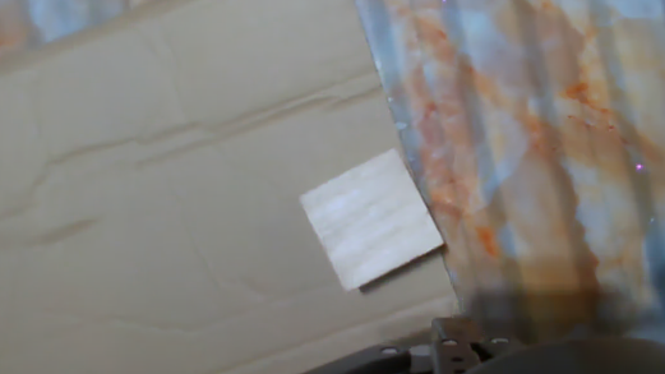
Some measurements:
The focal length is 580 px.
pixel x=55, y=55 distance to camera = 39.0cm
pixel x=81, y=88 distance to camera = 38.6cm
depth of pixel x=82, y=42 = 38.8cm
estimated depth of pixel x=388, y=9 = 37.5cm
